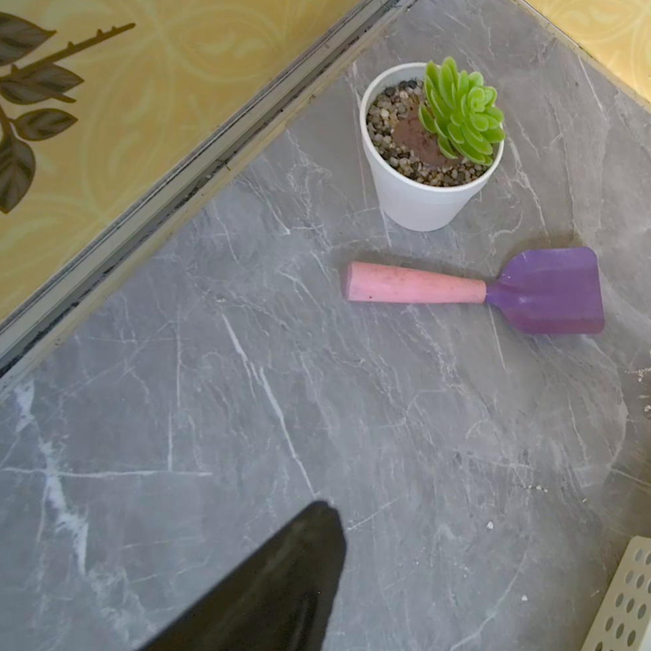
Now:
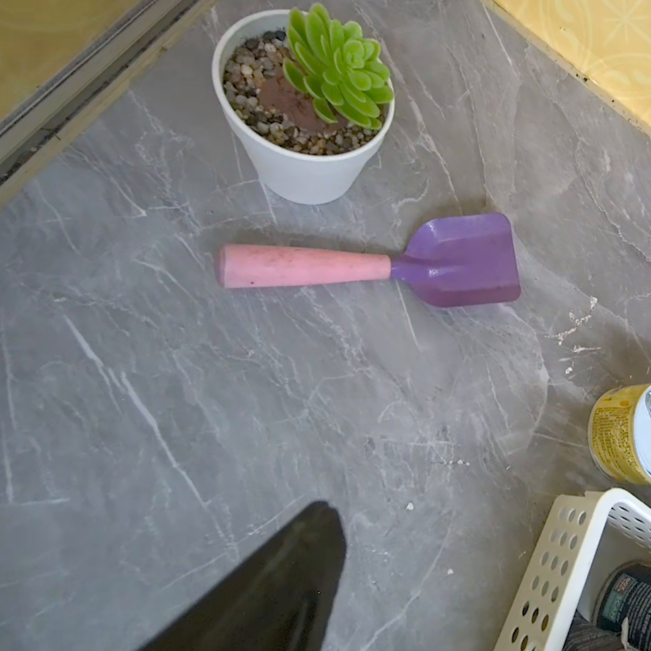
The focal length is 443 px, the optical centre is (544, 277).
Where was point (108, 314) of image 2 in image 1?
[254, 316]
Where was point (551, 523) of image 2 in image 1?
[626, 564]
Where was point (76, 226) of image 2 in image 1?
[237, 240]
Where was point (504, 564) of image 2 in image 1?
[576, 600]
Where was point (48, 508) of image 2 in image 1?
[195, 479]
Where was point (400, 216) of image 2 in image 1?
[495, 246]
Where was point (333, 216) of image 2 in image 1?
[437, 243]
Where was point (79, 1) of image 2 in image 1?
[255, 59]
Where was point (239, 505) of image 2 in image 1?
[342, 500]
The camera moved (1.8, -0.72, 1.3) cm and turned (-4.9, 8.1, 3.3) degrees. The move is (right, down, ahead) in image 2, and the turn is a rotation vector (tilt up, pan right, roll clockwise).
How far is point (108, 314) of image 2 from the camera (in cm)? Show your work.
Same point in image 1: (254, 316)
Lens distortion: small
Corrected for the turn = (254, 316) rotated by (4.9, -8.1, -3.3) degrees = (159, 301)
Parallax in x = 159 - 108 = 51 px
Pixels from centre = 159 - 544 = -385 px
Depth = (focal length * move right - pixels from centre * move ahead) / parallax = (443 * 1.8 - (-385) * 1.3) / 51 = (797.4 - (-500.5)) / 51 = 1297.9 / 51 = 25.4 cm
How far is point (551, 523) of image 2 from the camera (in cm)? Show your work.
Same point in image 1: (626, 564)
Lens distortion: small, but non-square pixels can throw off triangulation
Depth by eye ~ 33.4 cm
